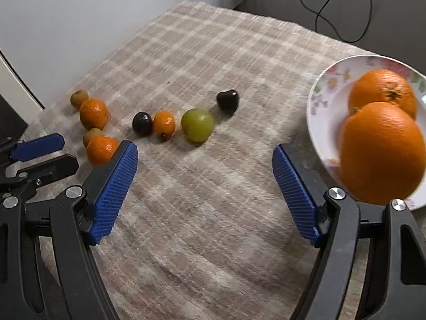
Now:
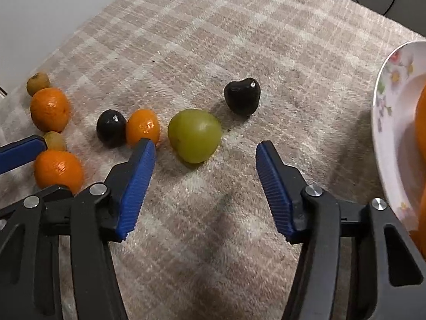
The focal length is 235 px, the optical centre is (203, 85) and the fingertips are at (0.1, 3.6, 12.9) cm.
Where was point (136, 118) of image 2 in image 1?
[160, 115]
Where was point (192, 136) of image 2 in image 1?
[195, 123]
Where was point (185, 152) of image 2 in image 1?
[191, 135]
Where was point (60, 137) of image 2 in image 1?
[101, 133]
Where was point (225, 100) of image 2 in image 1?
[217, 105]
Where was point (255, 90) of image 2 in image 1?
[235, 97]
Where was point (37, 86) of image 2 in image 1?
[81, 98]
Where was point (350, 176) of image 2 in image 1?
[301, 148]
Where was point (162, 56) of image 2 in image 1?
[175, 79]
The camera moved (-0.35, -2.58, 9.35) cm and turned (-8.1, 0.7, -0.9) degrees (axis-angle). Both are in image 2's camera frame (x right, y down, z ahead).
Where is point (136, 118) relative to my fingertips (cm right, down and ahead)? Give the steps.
In image 1: (160, 115)
Lens distortion: small
Without the rotation = (160, 115) rotated by (8.1, -0.7, 0.9) degrees = (157, 81)
Parallax in y = 81 - 118 = -37 px
Pixels from centre = 81 - 85 = -4 px
Depth = (focal length * move down - pixels from centre * move ahead) / parallax = (235 * (-2.58) - (-4) * 9.35) / (-37) = (-606.3 - (-37.4)) / (-37) = -568.9 / (-37) = 15.4 cm
Right of the camera = (x - centre x) * depth / focal length = (136 - 203) * 15.4 / 235 = -4.4 cm
Down from the camera = (y - centre y) * depth / focal length = (118 - 85) * 15.4 / 235 = 2.2 cm
Offset = (right, down, depth) - fingertips = (-4.4, 2.2, 15.4) - (0.1, 3.6, 12.9) = (-4.5, -1.4, 2.5) cm
If I closed now, would that point be between the fingertips? no
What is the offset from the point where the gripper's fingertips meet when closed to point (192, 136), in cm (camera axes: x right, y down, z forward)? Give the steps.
In image 1: (195, 123)
Lens distortion: small
Without the rotation = (195, 123) rotated by (8.1, -0.7, 0.9) degrees = (192, 89)
Parallax in y = 89 - 136 = -47 px
Pixels from centre = 89 - 85 = 4 px
Depth = (focal length * move down - pixels from centre * move ahead) / parallax = (235 * (-2.58) - 4 * 9.35) / (-47) = (-606.3 - 37.4) / (-47) = -643.7 / (-47) = 13.7 cm
Right of the camera = (x - centre x) * depth / focal length = (192 - 203) * 13.7 / 235 = -0.6 cm
Down from the camera = (y - centre y) * depth / focal length = (136 - 85) * 13.7 / 235 = 3.0 cm
Offset = (right, down, depth) - fingertips = (-0.6, 3.0, 13.7) - (0.1, 3.6, 12.9) = (-0.7, -0.6, 0.8) cm
If I closed now, would that point be between the fingertips? maybe
